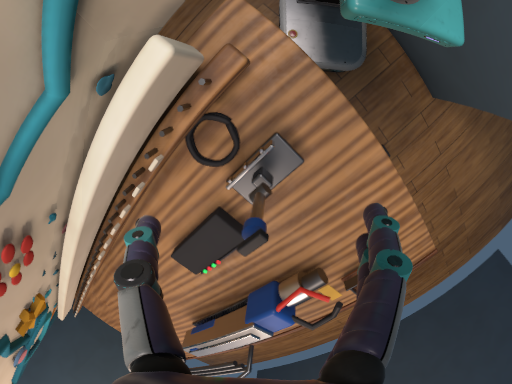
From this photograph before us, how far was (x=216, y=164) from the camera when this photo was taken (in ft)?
2.032

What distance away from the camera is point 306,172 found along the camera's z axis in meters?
0.676

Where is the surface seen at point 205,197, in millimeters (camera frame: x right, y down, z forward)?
(-174, 19, 753)

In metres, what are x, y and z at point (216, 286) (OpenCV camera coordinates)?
(-0.188, 0.450, 0.982)

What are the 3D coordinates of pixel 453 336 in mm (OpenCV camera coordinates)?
(2370, 1734, 1488)

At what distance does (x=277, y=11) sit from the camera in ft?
3.215

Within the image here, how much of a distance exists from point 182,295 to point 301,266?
661mm

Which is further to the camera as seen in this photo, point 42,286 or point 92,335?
point 92,335

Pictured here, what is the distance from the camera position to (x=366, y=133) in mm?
596

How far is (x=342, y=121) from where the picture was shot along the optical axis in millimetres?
590

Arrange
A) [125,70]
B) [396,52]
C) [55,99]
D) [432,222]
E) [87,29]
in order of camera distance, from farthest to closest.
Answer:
1. [432,222]
2. [396,52]
3. [125,70]
4. [55,99]
5. [87,29]

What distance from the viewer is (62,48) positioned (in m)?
0.155

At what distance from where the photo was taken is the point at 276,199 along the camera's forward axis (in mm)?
730

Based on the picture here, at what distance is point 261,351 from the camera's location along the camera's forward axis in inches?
112.11

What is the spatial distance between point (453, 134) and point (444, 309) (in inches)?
89.53

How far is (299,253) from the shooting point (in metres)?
0.833

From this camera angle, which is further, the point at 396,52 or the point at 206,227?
the point at 396,52

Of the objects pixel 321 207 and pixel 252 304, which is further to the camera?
pixel 252 304

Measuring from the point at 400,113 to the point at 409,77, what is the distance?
0.841 ft

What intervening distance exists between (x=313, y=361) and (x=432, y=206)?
3.025m

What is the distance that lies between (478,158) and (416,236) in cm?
137.6

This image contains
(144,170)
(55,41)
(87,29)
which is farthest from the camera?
(144,170)

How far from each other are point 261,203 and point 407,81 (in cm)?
134.6
